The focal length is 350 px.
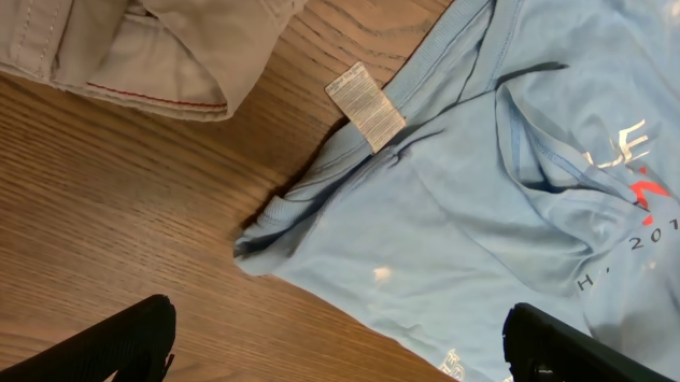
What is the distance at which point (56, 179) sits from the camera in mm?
189

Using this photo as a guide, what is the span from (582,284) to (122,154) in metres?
0.361

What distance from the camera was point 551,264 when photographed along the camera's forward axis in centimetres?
27.8

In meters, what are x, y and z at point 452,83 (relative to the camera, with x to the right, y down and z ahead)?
(0.068, -0.066, 0.212)

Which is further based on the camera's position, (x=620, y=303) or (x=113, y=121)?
(x=620, y=303)

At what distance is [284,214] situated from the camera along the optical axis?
0.687 feet

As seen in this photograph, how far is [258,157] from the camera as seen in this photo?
208 mm

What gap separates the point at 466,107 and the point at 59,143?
0.758ft

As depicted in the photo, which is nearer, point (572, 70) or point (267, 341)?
point (572, 70)

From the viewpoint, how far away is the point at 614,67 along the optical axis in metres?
0.229

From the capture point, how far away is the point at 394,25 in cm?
19.4

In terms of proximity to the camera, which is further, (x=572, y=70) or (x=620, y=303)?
(x=620, y=303)

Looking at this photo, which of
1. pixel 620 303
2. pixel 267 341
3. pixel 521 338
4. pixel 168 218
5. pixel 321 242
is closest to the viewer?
pixel 521 338

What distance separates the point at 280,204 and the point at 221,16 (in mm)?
107

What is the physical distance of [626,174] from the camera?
264 millimetres

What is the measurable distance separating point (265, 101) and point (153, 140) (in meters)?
0.065

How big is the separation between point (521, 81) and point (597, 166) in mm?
101

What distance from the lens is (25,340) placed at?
0.223 m

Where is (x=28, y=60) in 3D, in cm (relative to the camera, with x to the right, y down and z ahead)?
(-10.3, -4.3, 11.5)

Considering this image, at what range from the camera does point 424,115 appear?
0.708ft

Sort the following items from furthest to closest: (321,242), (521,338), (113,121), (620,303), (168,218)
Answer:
(620,303), (321,242), (168,218), (113,121), (521,338)

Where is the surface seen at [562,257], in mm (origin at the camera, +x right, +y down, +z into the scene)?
(177, 53, 276)

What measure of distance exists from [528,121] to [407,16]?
0.335 feet
